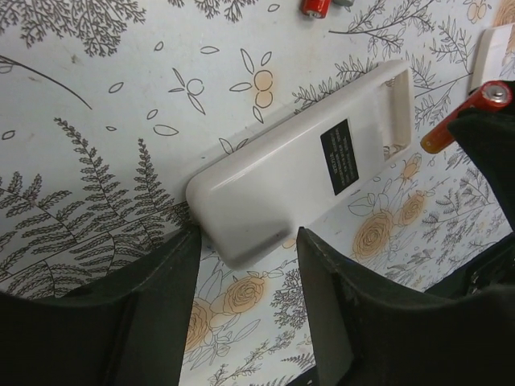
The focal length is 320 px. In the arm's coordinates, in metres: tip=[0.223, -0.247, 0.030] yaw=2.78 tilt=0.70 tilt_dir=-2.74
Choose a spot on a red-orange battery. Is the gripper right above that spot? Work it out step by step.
Red-orange battery: pixel (492, 96)
Where the gripper would land: (248, 234)
Offset right in the image: about 0.061 m
Offset up in the image: about 0.065 m
Image right, in the arm's axes = (cos(yaw), sin(yaw)) = (cos(2.78), sin(2.78)) = (-0.935, 0.354)
Image up, in the arm's axes = (-sin(yaw), cos(yaw)) = (-0.354, -0.935)
Move = offset right * image right + offset up * image up = 0.061 * (-0.935, 0.354) + 0.065 * (-0.354, -0.935) = (-0.080, -0.039) m
New position = tip + move = (0.223, -0.247) + (-0.080, -0.039) = (0.143, -0.286) m
Distance to move = sqrt((-0.080)^2 + (-0.039)^2) = 0.089 m
Lined up (within 0.02 m)? 0.089 >= 0.02, so no
